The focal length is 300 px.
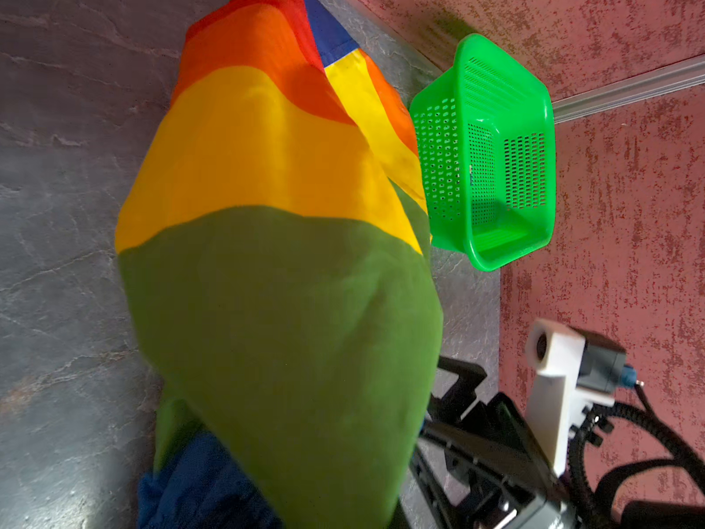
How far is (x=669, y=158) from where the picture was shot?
51.5 cm

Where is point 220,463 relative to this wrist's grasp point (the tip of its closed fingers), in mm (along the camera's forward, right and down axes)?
(13, -47, 17)

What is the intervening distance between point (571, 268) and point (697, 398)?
26.4 centimetres

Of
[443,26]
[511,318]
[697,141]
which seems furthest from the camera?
[511,318]

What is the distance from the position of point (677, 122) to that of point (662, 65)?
9.5 centimetres

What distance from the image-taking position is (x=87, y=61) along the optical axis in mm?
188

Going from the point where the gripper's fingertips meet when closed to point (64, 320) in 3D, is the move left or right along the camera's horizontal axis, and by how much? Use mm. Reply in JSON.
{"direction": "left", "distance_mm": 176}

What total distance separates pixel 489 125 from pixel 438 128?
0.930 ft

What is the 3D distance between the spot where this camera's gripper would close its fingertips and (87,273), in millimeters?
199

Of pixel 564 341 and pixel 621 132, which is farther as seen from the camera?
pixel 621 132

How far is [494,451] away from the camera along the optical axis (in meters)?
0.174

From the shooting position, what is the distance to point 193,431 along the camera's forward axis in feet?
0.357

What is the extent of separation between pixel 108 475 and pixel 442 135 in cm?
41.9

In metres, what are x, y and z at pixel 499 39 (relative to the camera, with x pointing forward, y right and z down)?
(0.427, 0.214, -0.305)

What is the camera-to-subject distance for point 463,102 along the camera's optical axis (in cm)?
32.4

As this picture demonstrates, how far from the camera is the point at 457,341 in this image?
529mm

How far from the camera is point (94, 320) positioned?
19.3 cm

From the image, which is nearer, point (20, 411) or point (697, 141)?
point (20, 411)

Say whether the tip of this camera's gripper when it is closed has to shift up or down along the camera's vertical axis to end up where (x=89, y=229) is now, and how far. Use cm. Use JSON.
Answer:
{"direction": "up", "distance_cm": 7.1}

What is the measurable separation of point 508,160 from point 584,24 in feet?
0.768

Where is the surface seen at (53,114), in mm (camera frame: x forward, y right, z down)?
(178, -179, -84)

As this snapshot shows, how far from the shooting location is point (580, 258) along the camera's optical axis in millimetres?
606

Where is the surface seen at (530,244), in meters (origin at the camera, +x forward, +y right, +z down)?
(0.495, 0.298, -0.031)

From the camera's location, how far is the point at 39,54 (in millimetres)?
173

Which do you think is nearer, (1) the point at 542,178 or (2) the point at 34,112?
(2) the point at 34,112

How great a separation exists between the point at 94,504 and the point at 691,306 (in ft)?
2.638

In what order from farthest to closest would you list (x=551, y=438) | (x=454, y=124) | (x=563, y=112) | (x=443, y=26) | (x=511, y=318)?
(x=511, y=318) → (x=563, y=112) → (x=443, y=26) → (x=454, y=124) → (x=551, y=438)
